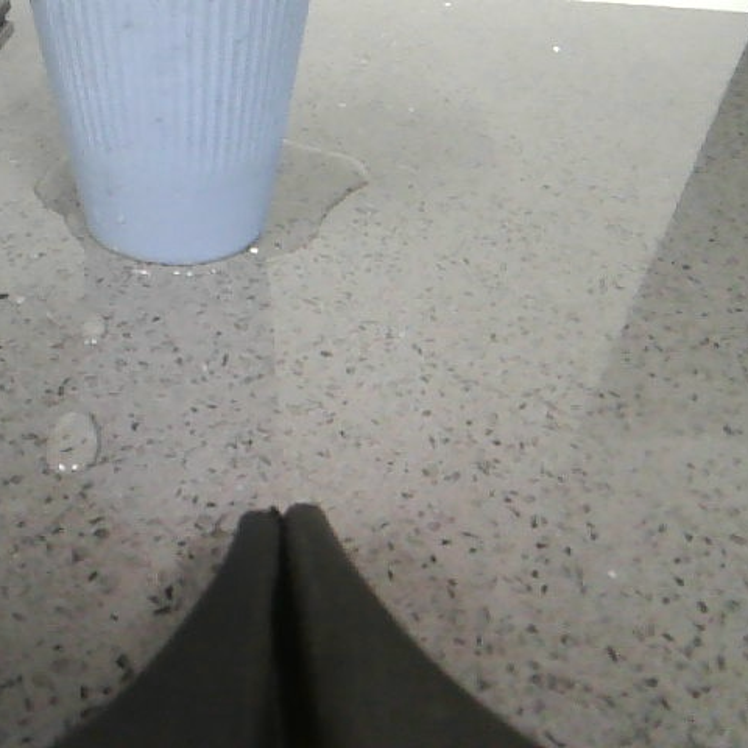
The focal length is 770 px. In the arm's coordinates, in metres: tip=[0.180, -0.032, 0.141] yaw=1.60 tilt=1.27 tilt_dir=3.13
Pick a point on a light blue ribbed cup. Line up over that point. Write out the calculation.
Light blue ribbed cup: at (170, 89)
Going straight down, the gripper lands at: (281, 655)
Error right in the picture ~ -0.032 m
Error up in the picture ~ 0.111 m
Picture right, in the arm's axes = (cos(yaw), sin(yaw)) = (cos(1.60), sin(1.60)) = (-0.029, 1.000)
Picture up, in the arm's axes = (-sin(yaw), cos(yaw)) = (-1.000, -0.029)
Move = error right * picture right + error up * picture up = -0.032 * (-0.029, 1.000) + 0.111 * (-1.000, -0.029) = (-0.110, -0.035) m
Goal = tip + move = (0.180, -0.032) + (-0.110, -0.035) = (0.070, -0.067) m
Distance to move = sqrt((-0.110)**2 + (-0.035)**2) = 0.115 m
Lined up already (within 0.02 m)? 0.115 >= 0.02, so no
